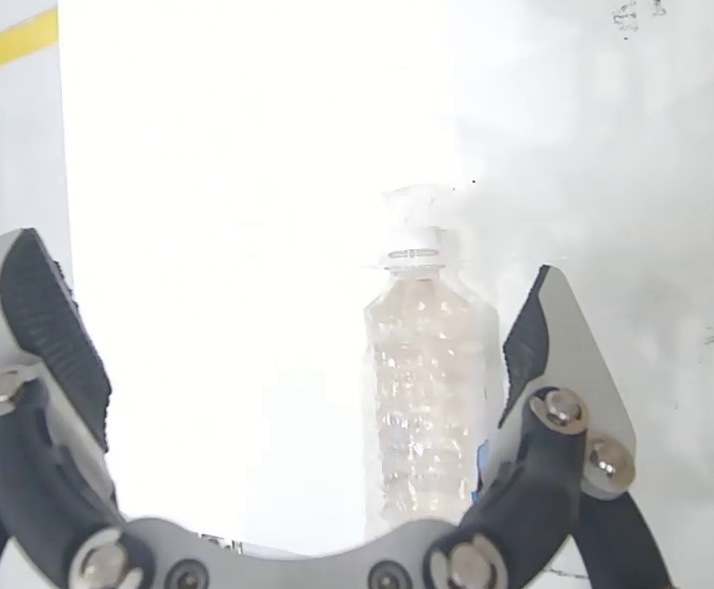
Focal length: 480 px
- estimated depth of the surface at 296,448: 32.7 cm
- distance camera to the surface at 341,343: 30.9 cm
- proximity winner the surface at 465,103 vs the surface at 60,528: The surface at 60,528
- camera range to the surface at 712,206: 24.3 cm
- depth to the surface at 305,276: 31.0 cm
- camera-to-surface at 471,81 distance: 26.7 cm
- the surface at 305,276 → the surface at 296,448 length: 11.5 cm
